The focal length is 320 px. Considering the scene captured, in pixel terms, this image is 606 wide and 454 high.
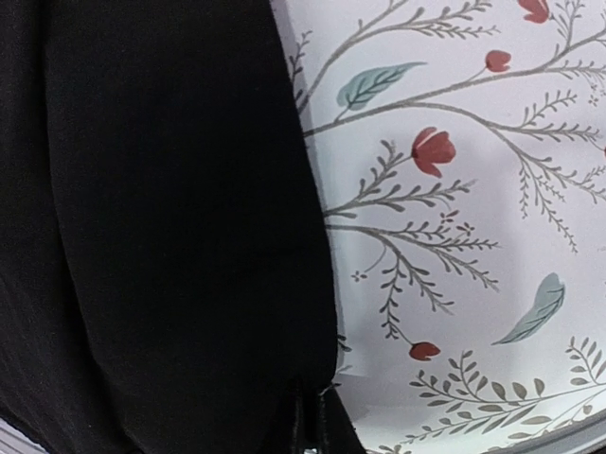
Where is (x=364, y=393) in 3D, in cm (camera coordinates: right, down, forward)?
(1.9, 5.4, 9.2)

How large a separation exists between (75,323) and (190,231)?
7.3cm

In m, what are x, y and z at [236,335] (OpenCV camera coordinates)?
(-0.020, 0.032, 0.090)

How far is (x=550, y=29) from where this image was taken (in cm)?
6.1

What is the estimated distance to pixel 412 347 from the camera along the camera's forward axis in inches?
3.39

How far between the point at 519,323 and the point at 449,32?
0.277 ft

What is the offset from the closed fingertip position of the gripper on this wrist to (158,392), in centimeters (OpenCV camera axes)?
(-5.5, 0.9, 0.6)

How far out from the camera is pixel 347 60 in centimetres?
7.4

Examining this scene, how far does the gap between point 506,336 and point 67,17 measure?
0.185 meters

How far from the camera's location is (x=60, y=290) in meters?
0.101

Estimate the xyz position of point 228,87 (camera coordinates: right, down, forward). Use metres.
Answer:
(-0.020, -0.036, 0.078)

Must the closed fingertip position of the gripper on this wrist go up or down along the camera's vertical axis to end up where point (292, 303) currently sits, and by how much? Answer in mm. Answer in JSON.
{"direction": "up", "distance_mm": 31}

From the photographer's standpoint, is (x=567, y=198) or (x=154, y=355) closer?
(x=567, y=198)

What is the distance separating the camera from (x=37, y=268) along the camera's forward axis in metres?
0.099

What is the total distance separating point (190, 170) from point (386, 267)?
0.192 ft

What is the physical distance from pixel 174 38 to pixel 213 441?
138 mm

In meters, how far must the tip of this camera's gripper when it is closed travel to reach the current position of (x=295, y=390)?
0.014

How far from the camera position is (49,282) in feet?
0.327

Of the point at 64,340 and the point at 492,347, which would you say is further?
the point at 64,340

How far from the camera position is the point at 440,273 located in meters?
0.081

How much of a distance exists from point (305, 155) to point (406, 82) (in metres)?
0.032

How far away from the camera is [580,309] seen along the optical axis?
0.245 ft

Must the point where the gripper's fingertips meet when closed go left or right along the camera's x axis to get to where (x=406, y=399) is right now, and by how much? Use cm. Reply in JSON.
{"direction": "right", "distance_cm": 3.1}

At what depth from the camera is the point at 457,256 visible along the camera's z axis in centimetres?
7.9
